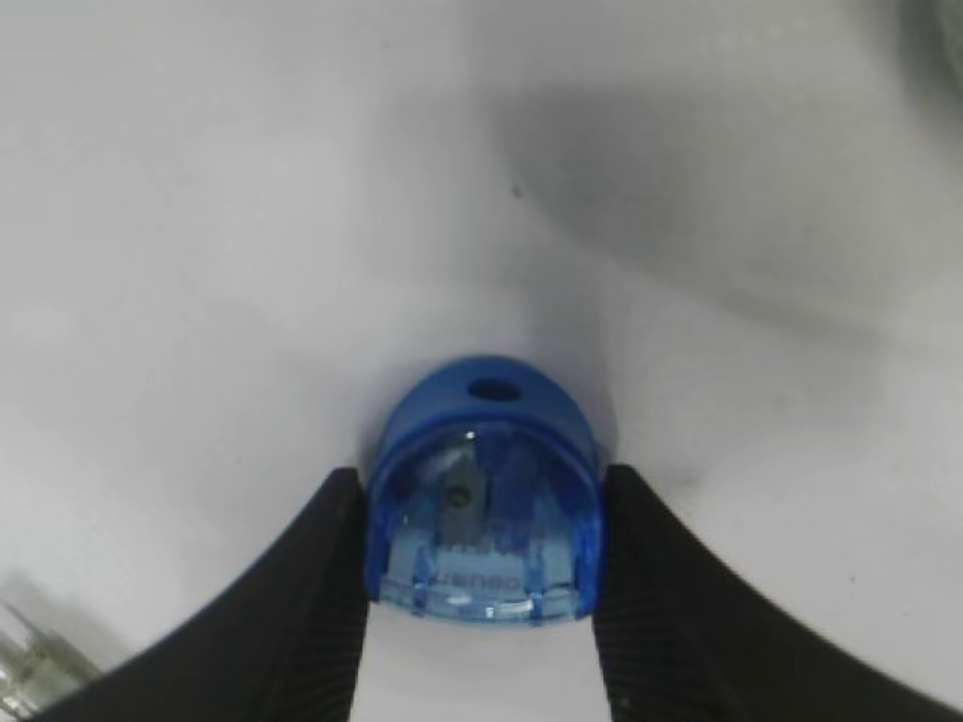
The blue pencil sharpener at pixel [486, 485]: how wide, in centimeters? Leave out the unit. 3.3
